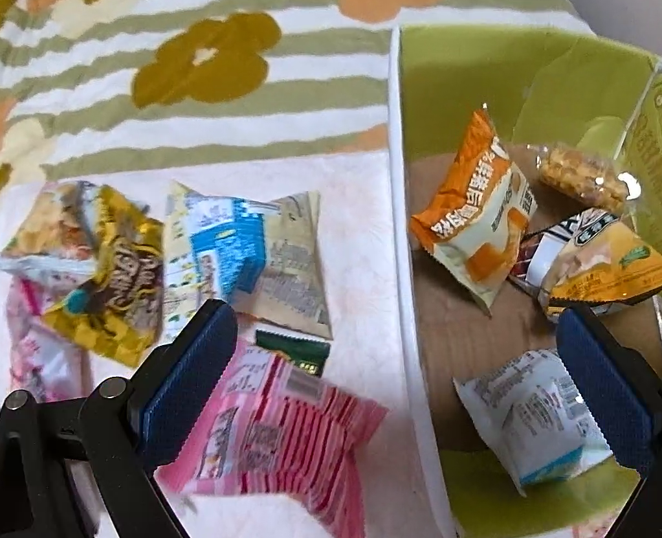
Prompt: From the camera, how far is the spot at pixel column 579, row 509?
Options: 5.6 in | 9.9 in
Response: 5.6 in

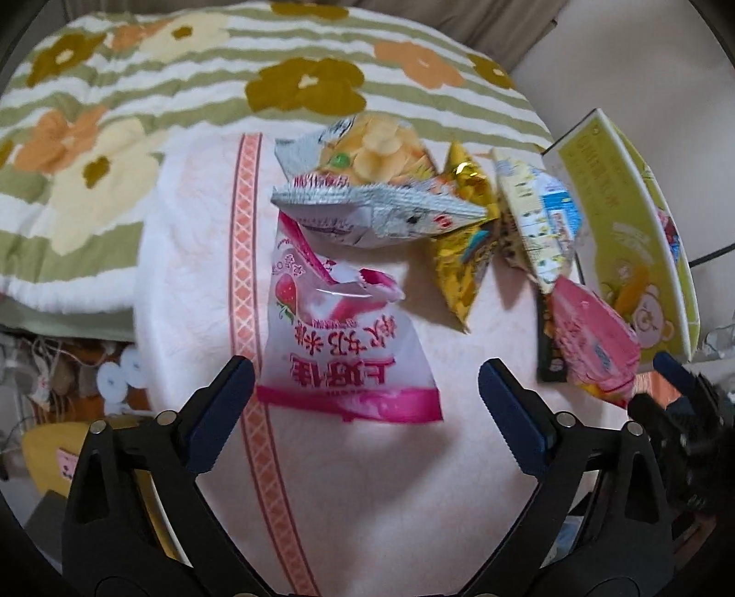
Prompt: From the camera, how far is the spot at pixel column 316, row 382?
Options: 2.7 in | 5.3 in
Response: 5.3 in

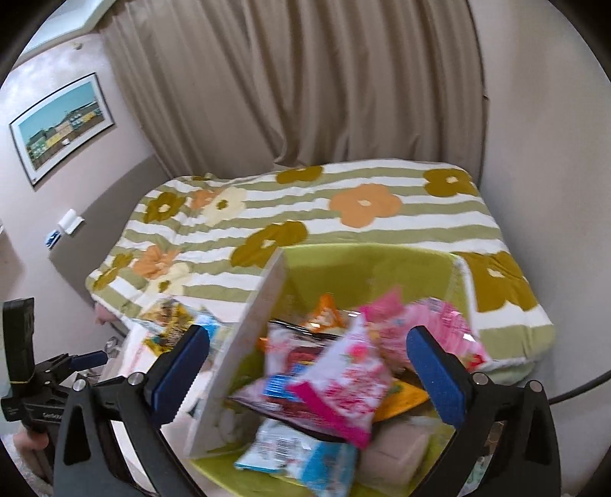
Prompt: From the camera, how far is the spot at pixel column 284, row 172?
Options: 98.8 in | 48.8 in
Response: 48.8 in

